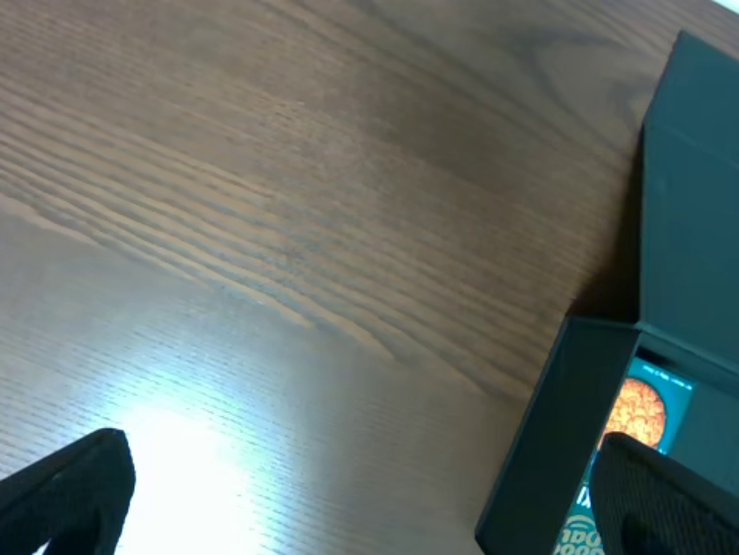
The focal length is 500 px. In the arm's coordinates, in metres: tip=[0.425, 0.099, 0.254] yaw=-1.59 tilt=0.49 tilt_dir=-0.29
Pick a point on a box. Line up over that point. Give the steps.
Box: at (719, 306)
Where the gripper would land: (302, 331)
Error right in the picture ≈ 0.269 m
Error up in the picture ≈ 0.022 m
Picture right, in the arm's axes = (cos(yaw), sin(yaw)) = (cos(-1.59), sin(-1.59)) = (-0.019, -1.000)
Picture up, in the arm's axes = (-sin(yaw), cos(yaw)) = (1.000, -0.019)
Move = error right × picture right + error up × picture up = 0.269 × (-0.019, -1.000) + 0.022 × (1.000, -0.019) = (0.017, -0.269) m
New position = tip + move = (0.425, 0.099) + (0.017, -0.269) = (0.442, -0.170) m
Distance to move = √(0.017² + (-0.269)²) = 0.270 m
Lined up before the move (within 0.02 m)? 0.270 ≥ 0.02, so no
